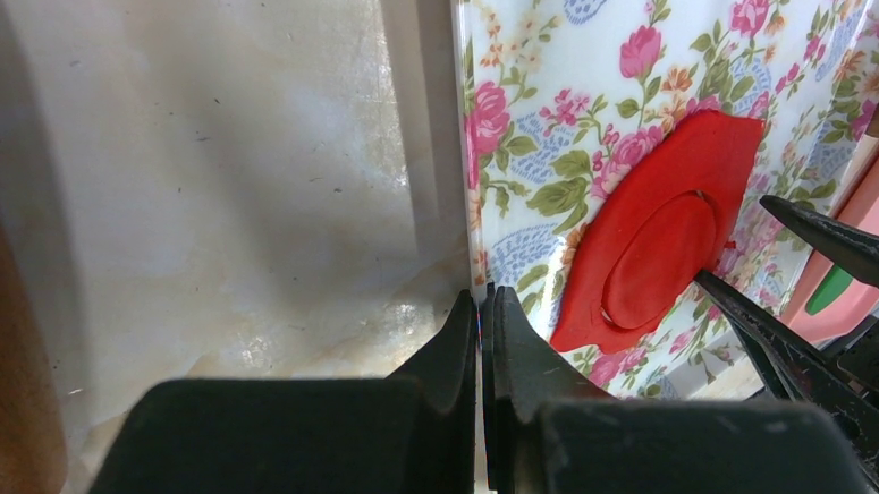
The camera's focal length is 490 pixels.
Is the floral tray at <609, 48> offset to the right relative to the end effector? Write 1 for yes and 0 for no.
1
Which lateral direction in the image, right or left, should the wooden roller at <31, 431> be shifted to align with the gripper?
right
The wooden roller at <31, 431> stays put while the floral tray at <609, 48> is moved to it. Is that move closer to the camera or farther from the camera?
closer
